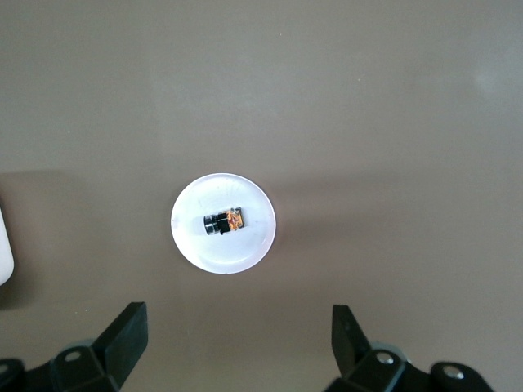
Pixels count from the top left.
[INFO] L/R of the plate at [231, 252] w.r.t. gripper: left
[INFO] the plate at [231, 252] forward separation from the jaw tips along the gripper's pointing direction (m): 0.414
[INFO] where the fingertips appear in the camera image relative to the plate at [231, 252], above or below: below
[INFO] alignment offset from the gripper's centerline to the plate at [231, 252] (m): left by 0.044; down by 0.091
